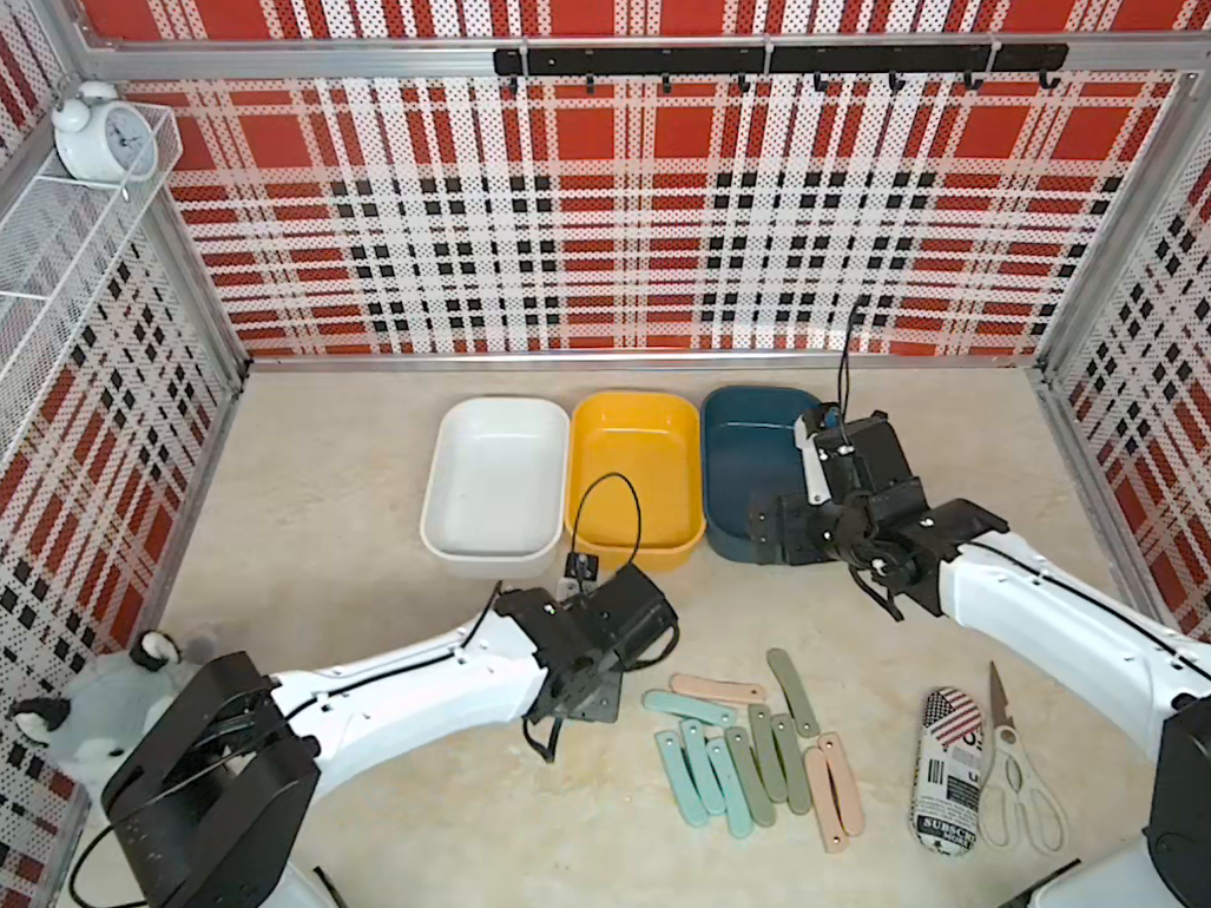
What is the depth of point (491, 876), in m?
0.811
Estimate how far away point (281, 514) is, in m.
1.082
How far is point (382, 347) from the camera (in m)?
1.280
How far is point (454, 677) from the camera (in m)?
0.538
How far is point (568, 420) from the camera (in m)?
1.086
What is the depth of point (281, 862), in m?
0.457
